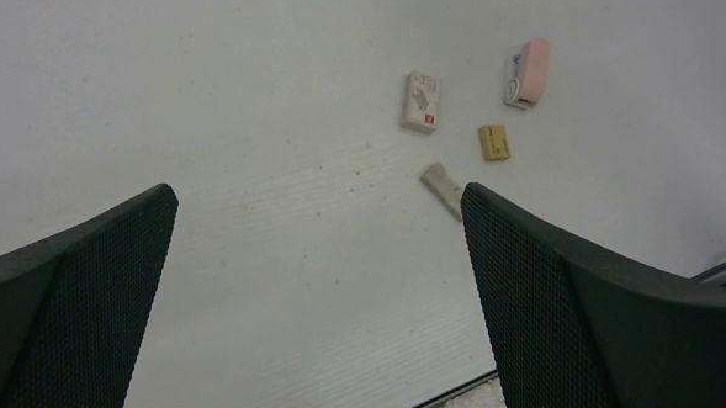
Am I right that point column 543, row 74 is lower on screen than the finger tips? no
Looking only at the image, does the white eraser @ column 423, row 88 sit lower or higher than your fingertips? higher
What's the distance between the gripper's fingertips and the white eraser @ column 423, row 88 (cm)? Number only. 31.7
